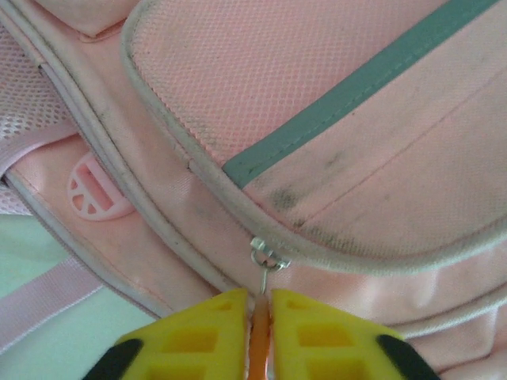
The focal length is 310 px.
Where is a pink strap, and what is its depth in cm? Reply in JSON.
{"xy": [67, 284], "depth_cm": 16.3}
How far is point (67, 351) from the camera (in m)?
0.157
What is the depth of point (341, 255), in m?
0.091
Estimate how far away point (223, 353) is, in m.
0.059
